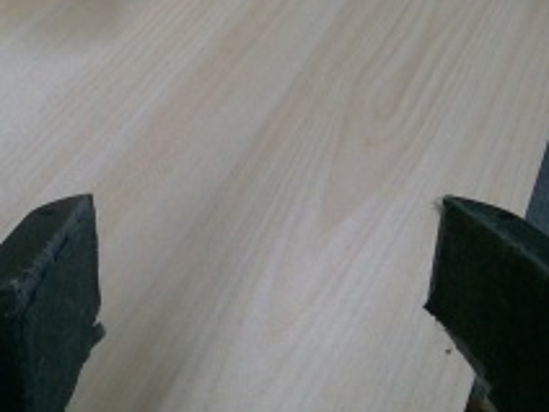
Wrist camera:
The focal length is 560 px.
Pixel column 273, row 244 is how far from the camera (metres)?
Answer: 0.181 metres
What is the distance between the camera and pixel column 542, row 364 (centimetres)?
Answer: 7.8 centimetres
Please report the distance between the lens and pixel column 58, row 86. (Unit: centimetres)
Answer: 16.8 centimetres
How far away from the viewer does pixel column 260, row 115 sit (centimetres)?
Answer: 19.7 centimetres
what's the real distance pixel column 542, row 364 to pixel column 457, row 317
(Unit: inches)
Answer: 0.9 inches
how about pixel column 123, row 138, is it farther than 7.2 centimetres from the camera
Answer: yes
